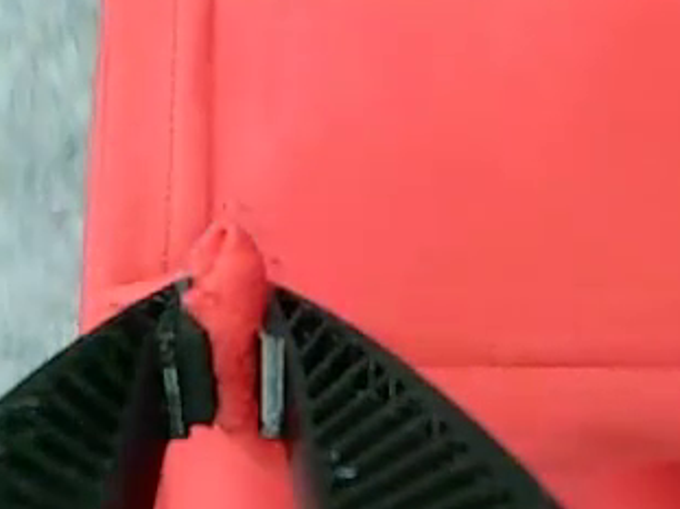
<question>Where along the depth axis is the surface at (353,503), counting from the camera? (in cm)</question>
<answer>9.3 cm.</answer>
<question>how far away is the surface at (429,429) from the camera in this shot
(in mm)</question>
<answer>102 mm.</answer>
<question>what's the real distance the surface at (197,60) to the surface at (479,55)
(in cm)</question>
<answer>5.4 cm.</answer>
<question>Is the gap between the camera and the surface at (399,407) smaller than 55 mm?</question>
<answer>No.</answer>
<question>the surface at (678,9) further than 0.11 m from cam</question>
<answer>Yes.</answer>
